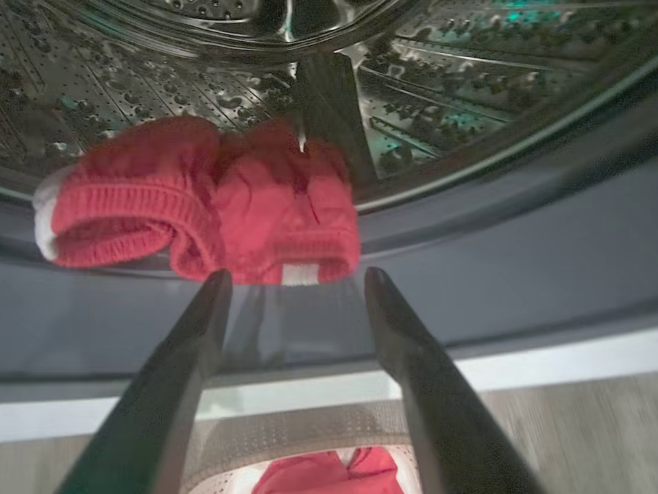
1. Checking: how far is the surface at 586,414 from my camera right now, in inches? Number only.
19.9
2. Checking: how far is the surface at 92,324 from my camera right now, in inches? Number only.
5.8
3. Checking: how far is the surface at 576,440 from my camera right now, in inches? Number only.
19.2
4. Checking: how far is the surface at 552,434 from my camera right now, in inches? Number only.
19.2
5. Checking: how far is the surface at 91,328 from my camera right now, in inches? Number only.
5.8
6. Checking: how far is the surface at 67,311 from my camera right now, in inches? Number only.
5.8
